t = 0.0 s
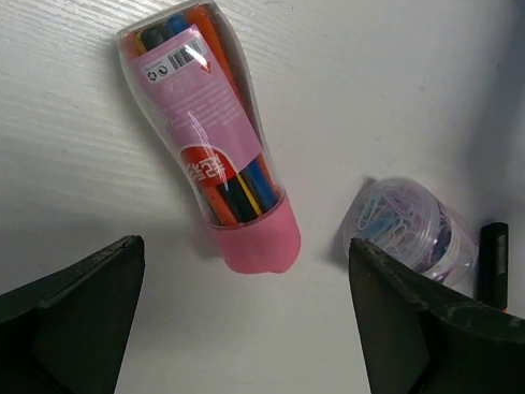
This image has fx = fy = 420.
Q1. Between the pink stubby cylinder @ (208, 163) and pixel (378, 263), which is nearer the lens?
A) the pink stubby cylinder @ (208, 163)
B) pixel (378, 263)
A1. B)

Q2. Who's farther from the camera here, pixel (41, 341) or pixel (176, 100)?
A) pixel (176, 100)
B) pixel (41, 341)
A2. A)

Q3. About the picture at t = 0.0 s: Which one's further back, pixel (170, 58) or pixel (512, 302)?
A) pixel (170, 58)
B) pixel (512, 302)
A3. B)

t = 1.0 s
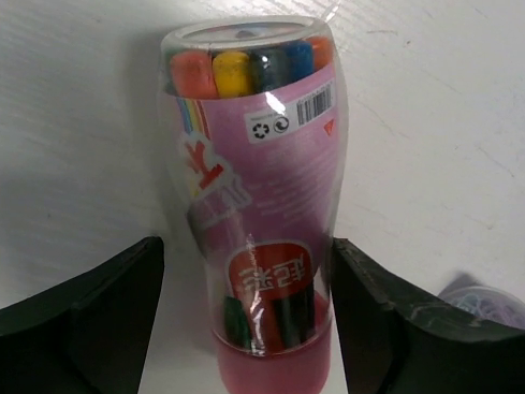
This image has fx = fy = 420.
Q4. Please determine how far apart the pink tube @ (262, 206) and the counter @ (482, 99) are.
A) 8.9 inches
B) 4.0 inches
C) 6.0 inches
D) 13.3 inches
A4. B)

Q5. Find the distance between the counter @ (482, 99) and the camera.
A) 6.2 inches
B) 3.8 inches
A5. A)

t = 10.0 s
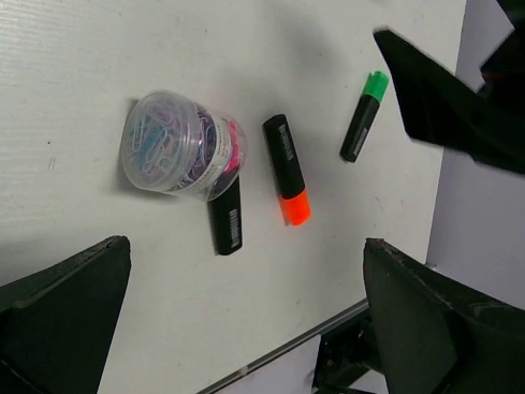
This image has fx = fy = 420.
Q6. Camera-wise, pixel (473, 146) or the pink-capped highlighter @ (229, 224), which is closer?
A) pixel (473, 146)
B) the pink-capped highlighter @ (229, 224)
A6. A)

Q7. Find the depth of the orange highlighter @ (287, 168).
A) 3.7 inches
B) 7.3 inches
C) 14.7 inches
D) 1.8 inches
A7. C)

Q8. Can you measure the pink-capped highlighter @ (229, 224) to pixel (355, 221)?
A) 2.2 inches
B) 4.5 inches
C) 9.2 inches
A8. C)

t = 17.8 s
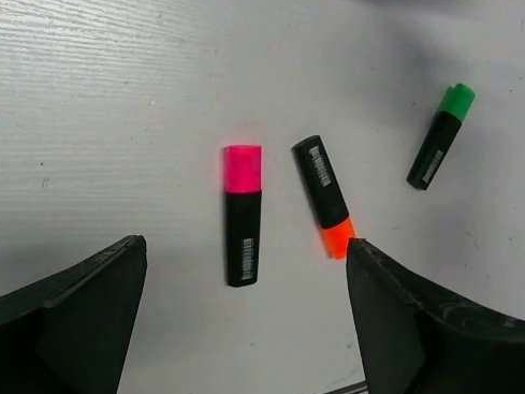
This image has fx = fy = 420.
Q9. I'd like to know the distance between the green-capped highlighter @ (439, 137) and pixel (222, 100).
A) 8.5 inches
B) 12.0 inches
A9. A)

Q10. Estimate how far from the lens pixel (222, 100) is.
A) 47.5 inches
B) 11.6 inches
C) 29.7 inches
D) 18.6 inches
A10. B)

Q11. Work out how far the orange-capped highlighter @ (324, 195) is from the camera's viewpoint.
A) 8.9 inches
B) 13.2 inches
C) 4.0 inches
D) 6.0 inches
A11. B)

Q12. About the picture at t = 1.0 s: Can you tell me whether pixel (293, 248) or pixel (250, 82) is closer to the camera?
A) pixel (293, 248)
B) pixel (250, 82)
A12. B)

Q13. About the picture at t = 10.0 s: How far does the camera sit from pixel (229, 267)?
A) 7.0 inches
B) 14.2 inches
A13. B)

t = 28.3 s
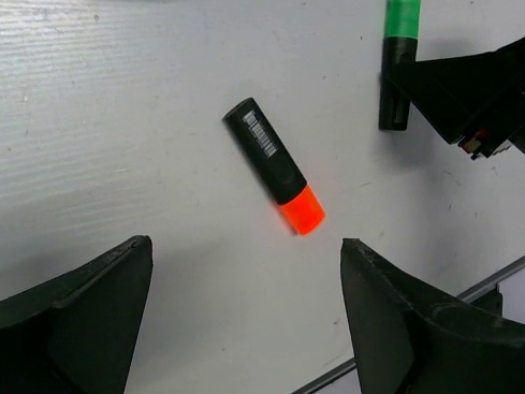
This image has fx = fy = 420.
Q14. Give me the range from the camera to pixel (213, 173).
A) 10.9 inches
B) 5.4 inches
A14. A)

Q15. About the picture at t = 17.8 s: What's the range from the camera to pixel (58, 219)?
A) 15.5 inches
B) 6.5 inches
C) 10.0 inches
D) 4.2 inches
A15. C)

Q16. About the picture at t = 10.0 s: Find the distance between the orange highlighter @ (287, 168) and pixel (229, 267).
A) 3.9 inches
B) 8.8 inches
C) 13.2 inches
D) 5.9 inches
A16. A)

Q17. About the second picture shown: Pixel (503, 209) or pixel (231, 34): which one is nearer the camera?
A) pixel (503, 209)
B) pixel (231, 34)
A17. B)

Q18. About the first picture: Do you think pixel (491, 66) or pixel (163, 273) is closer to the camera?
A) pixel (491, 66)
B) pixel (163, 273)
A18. B)

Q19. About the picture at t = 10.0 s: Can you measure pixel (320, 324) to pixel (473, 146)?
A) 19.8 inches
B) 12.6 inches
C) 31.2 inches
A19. B)

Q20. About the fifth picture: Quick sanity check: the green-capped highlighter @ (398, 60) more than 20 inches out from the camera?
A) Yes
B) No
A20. B)

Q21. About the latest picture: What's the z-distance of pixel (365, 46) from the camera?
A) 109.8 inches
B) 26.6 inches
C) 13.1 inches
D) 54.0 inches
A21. C)

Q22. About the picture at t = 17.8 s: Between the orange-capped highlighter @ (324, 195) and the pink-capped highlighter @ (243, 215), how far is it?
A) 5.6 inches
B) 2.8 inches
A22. B)

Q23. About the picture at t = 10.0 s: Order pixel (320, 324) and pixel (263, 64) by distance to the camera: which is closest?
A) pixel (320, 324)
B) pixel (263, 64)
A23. B)

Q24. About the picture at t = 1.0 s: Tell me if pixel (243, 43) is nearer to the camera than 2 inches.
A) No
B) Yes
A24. A)

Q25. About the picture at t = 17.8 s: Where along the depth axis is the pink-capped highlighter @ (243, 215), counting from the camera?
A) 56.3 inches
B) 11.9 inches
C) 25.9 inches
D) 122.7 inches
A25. B)

